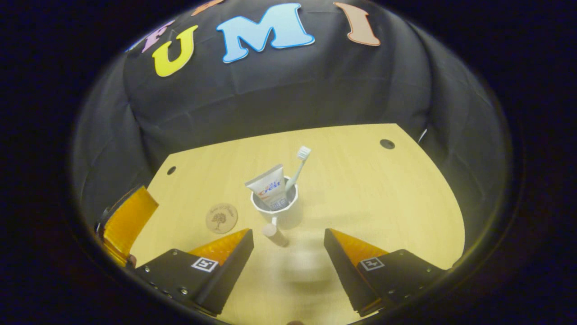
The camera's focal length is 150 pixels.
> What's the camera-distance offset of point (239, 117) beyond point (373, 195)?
27.3 cm
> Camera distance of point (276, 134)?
52.7 cm
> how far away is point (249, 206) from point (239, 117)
43.2 cm
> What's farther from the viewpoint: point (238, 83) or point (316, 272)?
Point (238, 83)
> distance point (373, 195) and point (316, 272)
21.6 cm
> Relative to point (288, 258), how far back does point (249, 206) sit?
9.8 cm
